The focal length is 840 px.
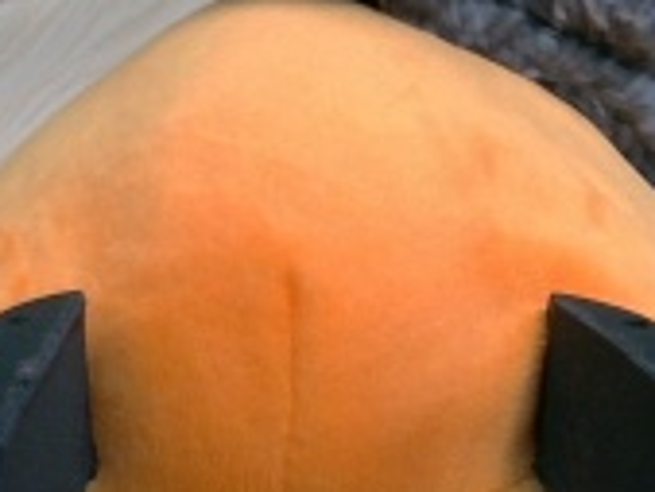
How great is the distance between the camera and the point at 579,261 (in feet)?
0.33

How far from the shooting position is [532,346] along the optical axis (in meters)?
0.10

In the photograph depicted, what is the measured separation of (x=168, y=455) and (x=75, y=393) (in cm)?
1.2

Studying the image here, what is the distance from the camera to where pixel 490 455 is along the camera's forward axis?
9.3 centimetres

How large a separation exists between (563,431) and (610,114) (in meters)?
0.08

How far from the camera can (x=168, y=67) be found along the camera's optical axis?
0.10m

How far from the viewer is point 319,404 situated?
87 mm

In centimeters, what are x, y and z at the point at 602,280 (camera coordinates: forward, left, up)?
(10.2, -3.2, -0.4)

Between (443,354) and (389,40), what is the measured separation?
0.04m

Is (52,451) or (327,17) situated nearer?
(52,451)

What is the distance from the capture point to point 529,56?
15.0 centimetres

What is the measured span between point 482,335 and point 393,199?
0.057 feet

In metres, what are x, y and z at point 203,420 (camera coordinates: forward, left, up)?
(0.087, 0.013, -0.018)

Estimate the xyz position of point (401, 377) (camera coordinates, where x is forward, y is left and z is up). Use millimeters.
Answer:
(89, -7, -14)

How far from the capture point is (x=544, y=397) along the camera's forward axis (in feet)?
0.32

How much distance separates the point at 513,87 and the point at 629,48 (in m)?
0.05

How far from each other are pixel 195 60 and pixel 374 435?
0.05 meters

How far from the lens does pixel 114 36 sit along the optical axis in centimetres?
29.8

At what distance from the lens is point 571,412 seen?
0.09 m

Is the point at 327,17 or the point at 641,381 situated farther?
the point at 327,17
